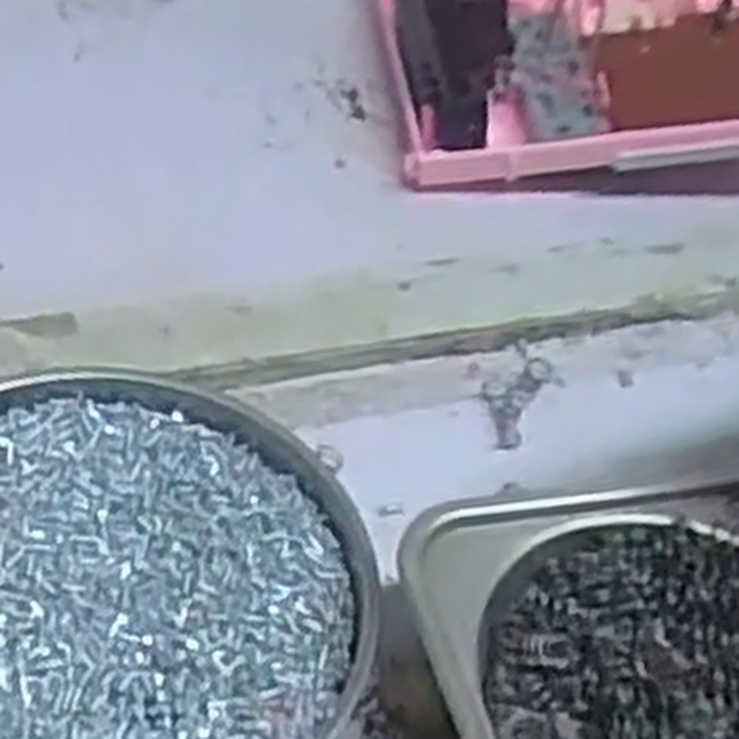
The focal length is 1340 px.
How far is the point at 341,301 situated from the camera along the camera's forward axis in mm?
425

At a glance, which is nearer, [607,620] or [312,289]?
[607,620]

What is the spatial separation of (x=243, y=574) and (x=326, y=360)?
3.66 inches

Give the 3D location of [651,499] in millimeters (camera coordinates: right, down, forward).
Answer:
(71, 33, 340)

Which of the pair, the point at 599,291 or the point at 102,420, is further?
the point at 599,291

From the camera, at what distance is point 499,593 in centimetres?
32.0

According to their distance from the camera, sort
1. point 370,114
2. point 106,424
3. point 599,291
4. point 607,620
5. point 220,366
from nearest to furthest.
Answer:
1. point 607,620
2. point 106,424
3. point 220,366
4. point 599,291
5. point 370,114

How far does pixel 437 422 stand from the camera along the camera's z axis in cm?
40.4

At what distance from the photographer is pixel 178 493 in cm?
35.3

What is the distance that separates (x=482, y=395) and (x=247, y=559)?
10.5 cm

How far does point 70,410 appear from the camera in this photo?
1.181 feet

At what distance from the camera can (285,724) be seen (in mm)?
306

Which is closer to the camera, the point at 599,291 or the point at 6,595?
the point at 6,595

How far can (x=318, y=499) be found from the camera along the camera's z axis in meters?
0.351

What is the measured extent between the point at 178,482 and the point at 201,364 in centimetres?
5.3

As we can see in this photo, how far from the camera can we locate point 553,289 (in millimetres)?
440

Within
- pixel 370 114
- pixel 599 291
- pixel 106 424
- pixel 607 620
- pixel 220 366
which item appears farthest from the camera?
pixel 370 114

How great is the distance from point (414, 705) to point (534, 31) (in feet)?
0.954

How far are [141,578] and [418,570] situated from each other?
0.074 meters

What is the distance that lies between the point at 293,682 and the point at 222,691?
0.017 metres

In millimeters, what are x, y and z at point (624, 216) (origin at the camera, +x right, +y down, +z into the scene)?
(88, -53, 474)

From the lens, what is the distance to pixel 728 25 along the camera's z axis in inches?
20.42

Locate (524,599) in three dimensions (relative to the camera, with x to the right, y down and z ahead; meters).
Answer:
(0.037, 0.055, 0.321)
